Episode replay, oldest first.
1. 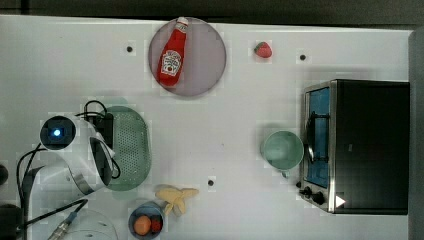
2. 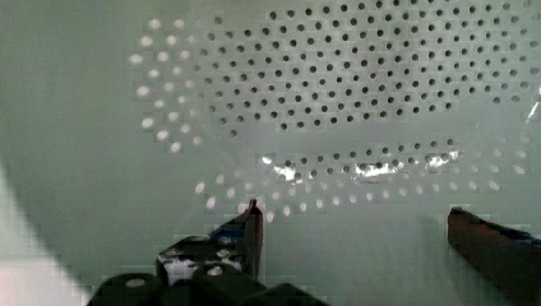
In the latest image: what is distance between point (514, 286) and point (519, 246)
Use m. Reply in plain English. I'd say 0.013 meters.
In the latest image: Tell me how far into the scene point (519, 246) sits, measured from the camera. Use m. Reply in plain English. 0.123 meters, roughly.
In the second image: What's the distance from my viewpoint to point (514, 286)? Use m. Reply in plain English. Maybe 0.124 meters.
